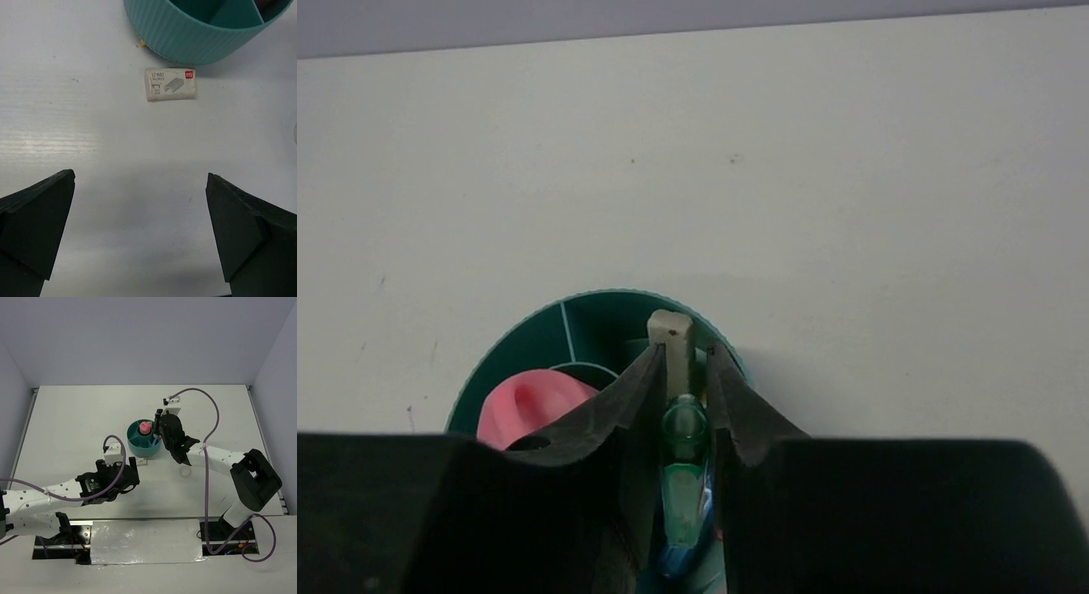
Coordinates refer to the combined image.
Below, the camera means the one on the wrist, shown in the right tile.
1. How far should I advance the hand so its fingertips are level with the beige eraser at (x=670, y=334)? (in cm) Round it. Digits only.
5
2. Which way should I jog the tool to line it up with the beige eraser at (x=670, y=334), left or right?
left
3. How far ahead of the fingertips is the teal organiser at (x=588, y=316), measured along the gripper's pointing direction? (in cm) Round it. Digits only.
7
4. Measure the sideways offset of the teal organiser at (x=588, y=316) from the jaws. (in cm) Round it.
5 left
